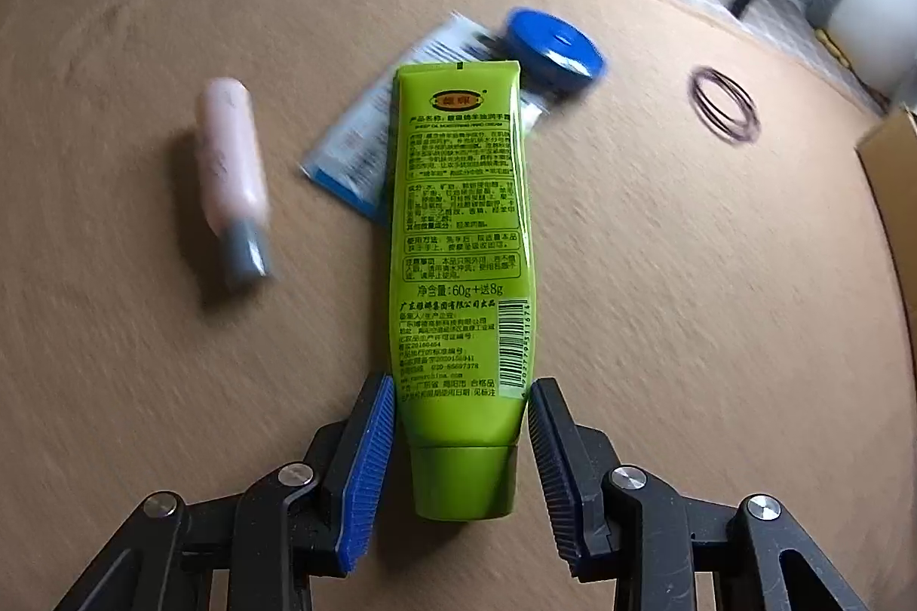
> Compare the green tube at (461, 290) with the blue round lid at (557, 55): which one is closer to the camera? Reply in plain English.
That would be the green tube.
> width of the green tube at (461, 290)? Roughly is fine. Reply in plain English.
Looks like 41 millimeters.
> Estimate the real-world distance between the blue round lid at (557, 55) and the green tube at (461, 290). Roughly is fine. Reply in plain English.
It's about 114 millimeters.
